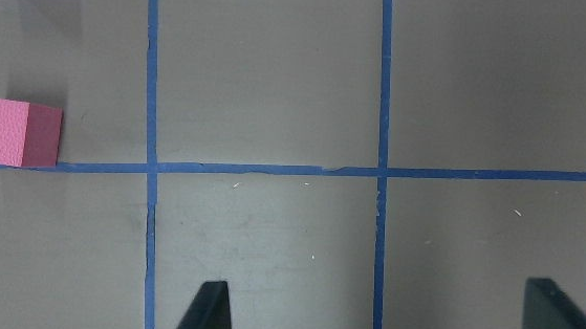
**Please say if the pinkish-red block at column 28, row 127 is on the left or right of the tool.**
Looks like left.

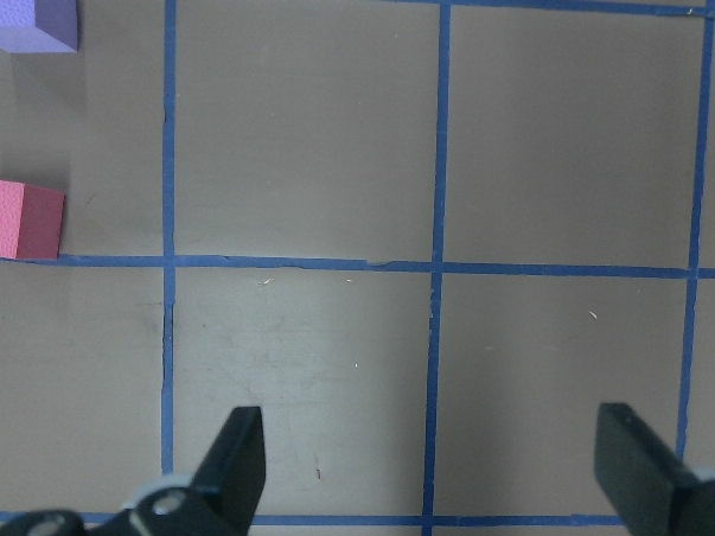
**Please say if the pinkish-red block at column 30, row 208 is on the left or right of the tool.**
Looks like left.

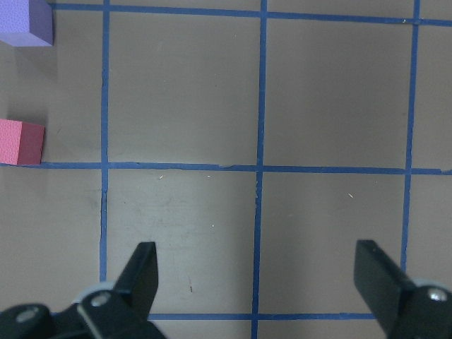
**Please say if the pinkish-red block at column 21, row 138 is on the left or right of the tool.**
Looks like left.

